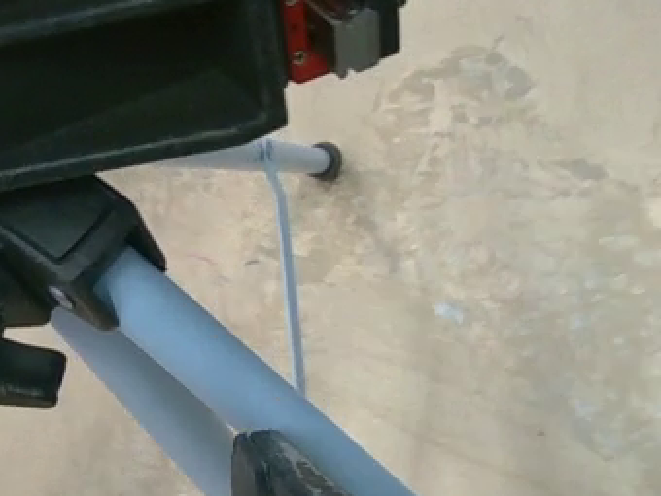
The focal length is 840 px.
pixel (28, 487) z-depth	39 centimetres
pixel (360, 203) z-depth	45 centimetres
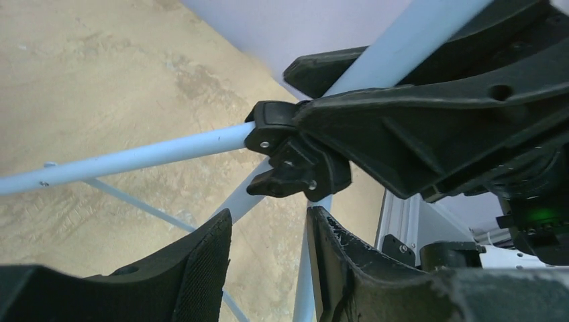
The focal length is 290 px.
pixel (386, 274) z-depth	6 centimetres
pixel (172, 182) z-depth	36 centimetres
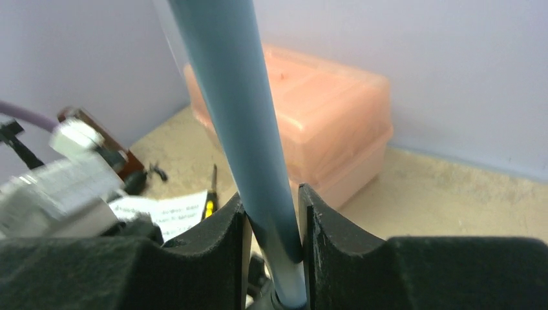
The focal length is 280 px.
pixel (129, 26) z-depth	77 centimetres
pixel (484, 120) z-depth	50 centimetres
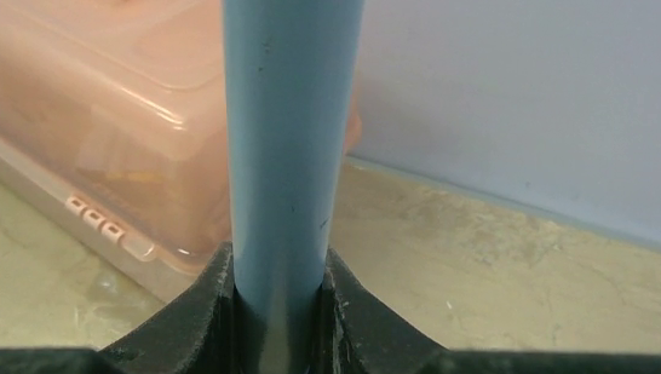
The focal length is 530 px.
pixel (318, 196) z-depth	10 centimetres
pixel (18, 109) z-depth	36 centimetres
